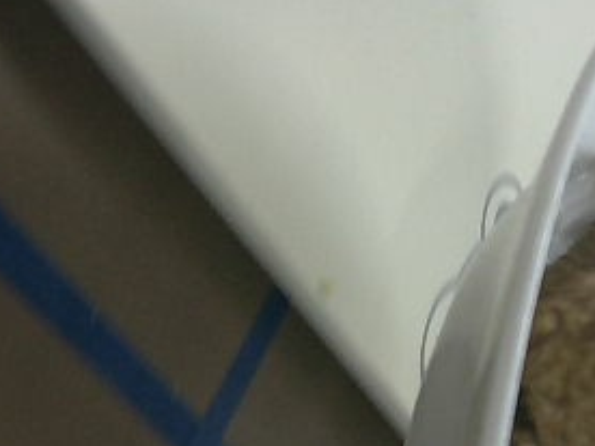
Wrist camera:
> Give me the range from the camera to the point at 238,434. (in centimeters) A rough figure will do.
24 centimeters
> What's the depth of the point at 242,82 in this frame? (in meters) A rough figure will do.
0.22 meters
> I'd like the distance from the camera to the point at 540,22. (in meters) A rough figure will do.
0.33 meters
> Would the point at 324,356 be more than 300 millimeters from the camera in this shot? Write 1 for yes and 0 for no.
0
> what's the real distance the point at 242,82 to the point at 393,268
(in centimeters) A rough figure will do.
8 centimeters
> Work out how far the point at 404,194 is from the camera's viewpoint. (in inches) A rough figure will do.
11 inches
